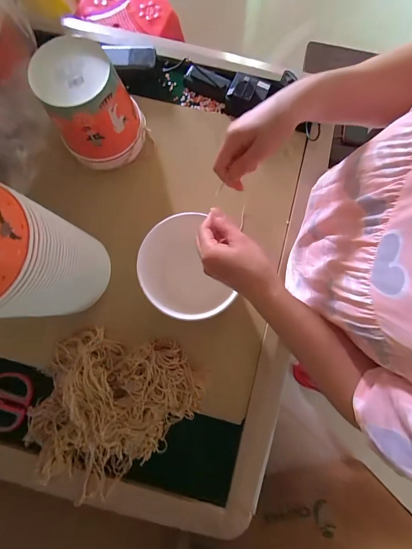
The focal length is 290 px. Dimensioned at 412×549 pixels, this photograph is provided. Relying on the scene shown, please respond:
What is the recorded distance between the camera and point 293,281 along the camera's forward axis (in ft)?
1.663

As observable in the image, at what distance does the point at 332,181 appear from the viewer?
38.4cm

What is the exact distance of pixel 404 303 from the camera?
0.781 feet

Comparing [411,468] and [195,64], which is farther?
[195,64]

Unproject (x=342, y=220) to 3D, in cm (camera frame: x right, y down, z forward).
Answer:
(16.7, -6.8, 35.3)

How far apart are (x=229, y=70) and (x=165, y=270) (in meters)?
0.478

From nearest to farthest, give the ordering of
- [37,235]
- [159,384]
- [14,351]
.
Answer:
[37,235] < [159,384] < [14,351]

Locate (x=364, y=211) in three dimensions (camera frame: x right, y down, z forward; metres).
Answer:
(0.169, -0.069, 0.305)

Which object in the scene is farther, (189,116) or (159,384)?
(189,116)

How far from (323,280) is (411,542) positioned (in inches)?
41.54

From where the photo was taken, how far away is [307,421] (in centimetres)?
131.5

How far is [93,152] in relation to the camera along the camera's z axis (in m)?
0.551

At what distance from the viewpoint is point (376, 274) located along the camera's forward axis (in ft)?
0.880

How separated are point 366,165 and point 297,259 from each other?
22.4cm

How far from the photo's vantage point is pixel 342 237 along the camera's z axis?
0.351m

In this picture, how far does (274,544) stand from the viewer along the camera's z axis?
2.911 ft

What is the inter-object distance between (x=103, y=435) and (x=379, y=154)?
1.773ft

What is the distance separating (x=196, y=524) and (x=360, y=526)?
0.713 meters

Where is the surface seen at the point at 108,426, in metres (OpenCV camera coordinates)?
(-0.155, 0.239, 0.486)

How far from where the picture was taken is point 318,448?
4.064ft

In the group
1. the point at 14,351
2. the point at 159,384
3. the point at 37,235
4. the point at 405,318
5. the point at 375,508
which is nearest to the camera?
the point at 405,318

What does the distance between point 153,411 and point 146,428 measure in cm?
2.9
